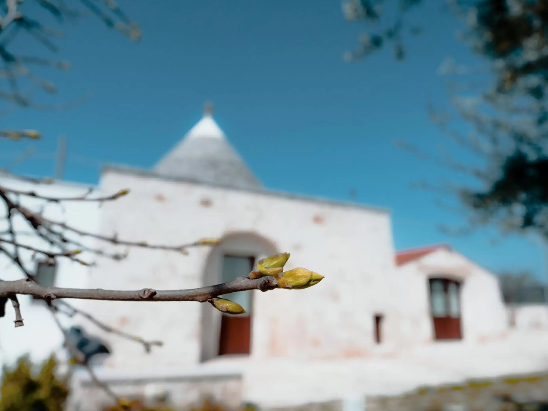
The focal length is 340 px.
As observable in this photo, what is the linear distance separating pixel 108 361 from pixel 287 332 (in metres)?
4.27

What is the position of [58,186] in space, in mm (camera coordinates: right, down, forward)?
(-4669, -416, 7564)

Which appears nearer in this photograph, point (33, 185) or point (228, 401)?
point (228, 401)

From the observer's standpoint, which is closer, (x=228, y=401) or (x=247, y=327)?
(x=228, y=401)

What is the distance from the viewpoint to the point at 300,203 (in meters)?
10.1

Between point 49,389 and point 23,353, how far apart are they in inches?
106

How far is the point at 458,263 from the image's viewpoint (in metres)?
12.0

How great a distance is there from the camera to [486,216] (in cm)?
626

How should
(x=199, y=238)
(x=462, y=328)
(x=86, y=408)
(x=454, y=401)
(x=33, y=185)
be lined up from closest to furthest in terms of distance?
1. (x=86, y=408)
2. (x=454, y=401)
3. (x=33, y=185)
4. (x=199, y=238)
5. (x=462, y=328)

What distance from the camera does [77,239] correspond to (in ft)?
23.1

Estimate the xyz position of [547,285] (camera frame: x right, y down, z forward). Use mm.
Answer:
(14549, 4255, 18045)

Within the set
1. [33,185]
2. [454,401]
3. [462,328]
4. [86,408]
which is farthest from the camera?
[462,328]

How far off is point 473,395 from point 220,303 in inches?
302

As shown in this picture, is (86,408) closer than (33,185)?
Yes

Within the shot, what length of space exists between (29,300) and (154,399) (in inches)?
143

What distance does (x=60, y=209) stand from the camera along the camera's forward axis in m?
7.17

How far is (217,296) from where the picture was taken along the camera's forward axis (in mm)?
494

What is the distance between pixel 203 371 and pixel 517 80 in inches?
268

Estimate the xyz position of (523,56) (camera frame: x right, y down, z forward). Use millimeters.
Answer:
(4065, -2421, 5519)

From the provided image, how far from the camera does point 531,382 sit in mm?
7226

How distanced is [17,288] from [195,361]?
8389 millimetres

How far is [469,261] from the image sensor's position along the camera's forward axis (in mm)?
12316

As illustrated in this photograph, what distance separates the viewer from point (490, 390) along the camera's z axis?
661 cm
